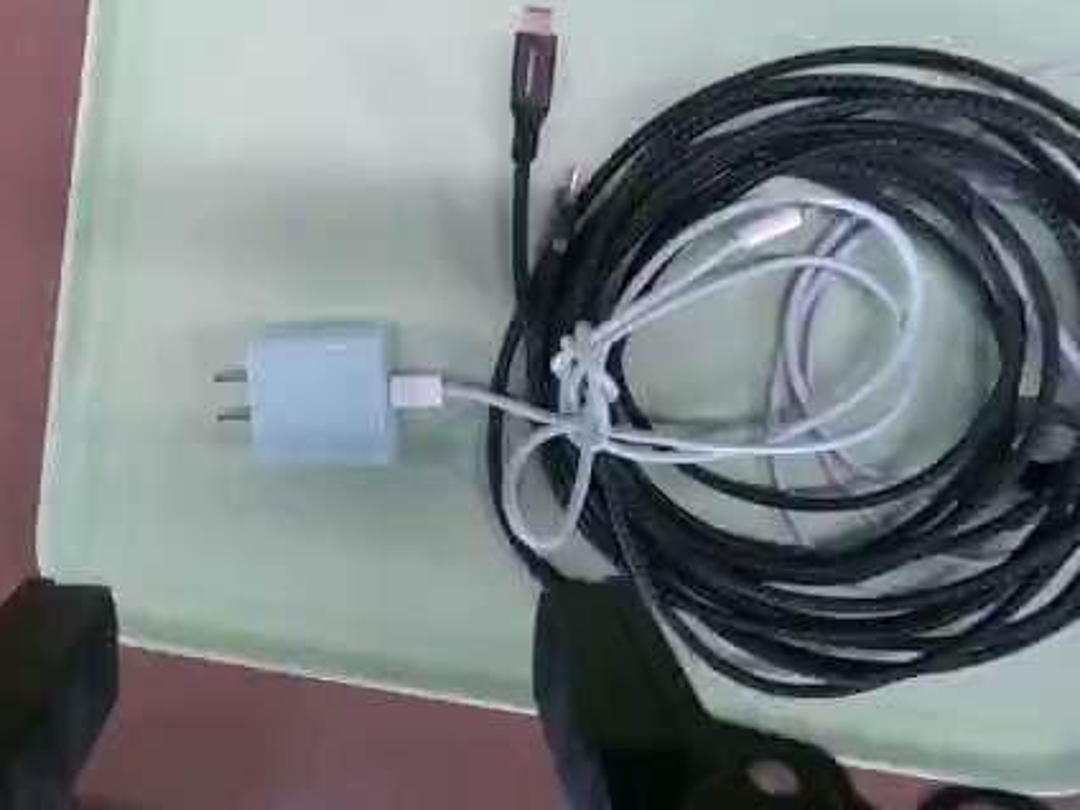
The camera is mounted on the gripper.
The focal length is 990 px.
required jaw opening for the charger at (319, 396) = 5 centimetres.
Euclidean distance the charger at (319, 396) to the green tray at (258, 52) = 11 centimetres.
